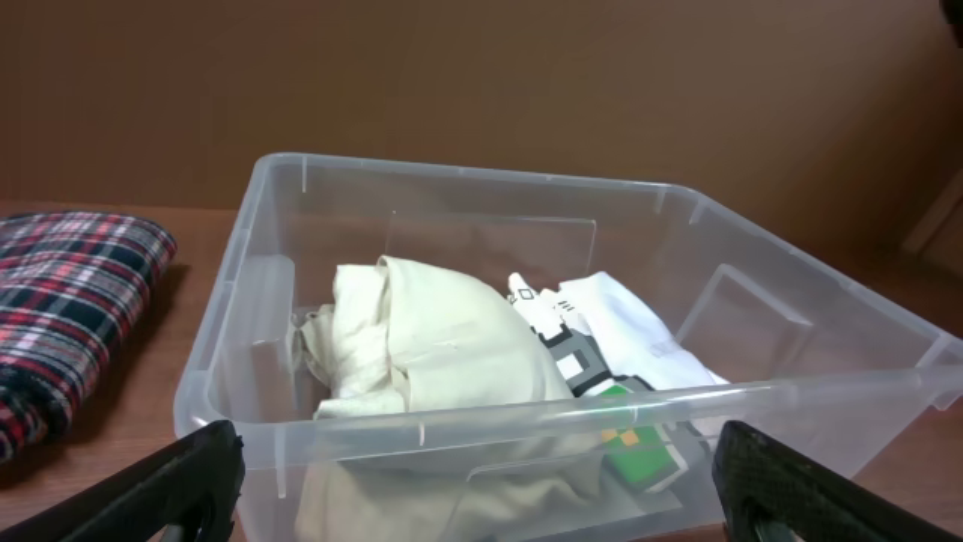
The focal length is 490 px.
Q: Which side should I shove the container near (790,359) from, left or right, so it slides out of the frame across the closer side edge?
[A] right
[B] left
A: B
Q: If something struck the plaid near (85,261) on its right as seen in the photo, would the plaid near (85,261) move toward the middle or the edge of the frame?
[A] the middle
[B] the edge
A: B
